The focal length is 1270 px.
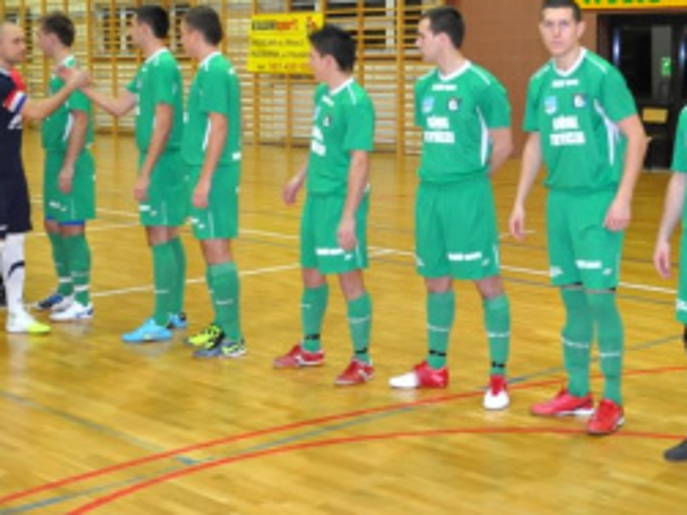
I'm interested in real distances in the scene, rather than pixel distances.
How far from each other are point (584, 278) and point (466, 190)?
77cm

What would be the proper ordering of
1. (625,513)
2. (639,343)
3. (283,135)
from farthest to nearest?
(283,135), (639,343), (625,513)

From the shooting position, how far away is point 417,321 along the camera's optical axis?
26.7ft

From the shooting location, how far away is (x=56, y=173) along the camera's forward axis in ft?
27.1

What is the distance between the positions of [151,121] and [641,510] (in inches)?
153

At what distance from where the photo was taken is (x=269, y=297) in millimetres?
9064

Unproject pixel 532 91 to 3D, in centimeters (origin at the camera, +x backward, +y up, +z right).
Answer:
(-584, 77, 87)

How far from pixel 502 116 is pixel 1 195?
3315 millimetres

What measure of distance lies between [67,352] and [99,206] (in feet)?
22.7

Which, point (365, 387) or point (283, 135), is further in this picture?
point (283, 135)

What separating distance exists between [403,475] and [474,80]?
74.6 inches

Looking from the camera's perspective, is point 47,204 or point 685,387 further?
point 47,204

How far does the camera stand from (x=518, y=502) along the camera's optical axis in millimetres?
4805

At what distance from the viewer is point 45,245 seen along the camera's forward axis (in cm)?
1133

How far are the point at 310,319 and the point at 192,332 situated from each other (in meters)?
1.15

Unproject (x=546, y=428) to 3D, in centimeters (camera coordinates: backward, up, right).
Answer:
(-575, -77, 91)

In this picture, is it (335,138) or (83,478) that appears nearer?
(83,478)

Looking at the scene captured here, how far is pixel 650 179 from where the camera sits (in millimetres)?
17346

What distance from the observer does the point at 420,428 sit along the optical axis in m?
5.80

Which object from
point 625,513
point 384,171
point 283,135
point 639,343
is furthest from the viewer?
point 283,135

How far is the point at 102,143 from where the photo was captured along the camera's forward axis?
24.0 m

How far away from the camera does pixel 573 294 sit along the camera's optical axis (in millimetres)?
5675

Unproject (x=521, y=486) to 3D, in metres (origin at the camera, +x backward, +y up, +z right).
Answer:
(-4.99, -0.89, 0.69)
